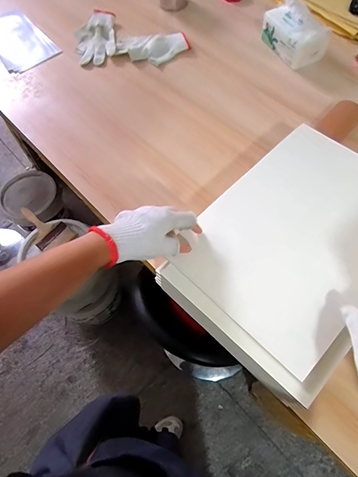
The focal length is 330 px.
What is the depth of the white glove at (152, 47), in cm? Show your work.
Edge pixels: (114, 54), (190, 47)
True span ~ 19.7 cm
Span in pixels = sqrt((190 - 114)**2 + (54 - 47)**2) = 76 px
Distance = focal length * true span / span in pixels = 330 * 19.7 / 76 = 85.5 cm
